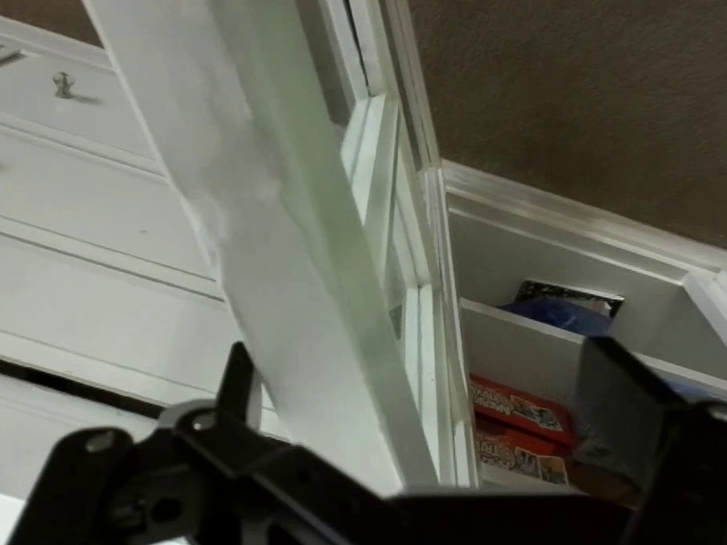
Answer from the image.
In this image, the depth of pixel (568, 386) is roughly 888 millimetres.
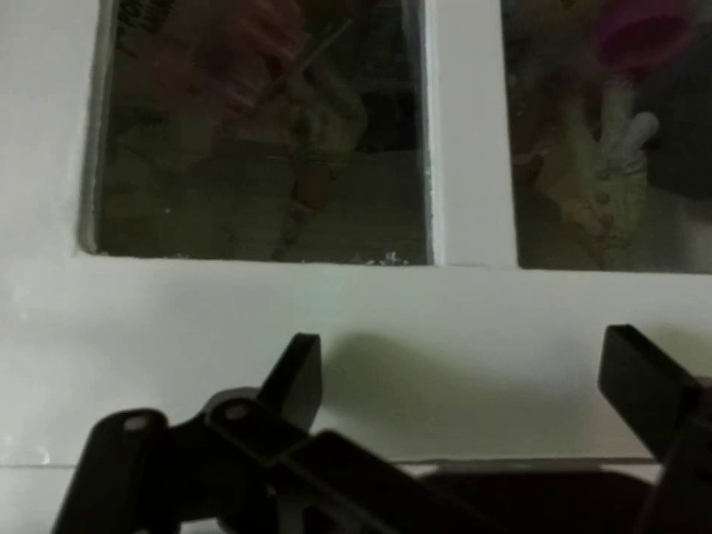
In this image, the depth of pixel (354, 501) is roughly 80 millimetres.
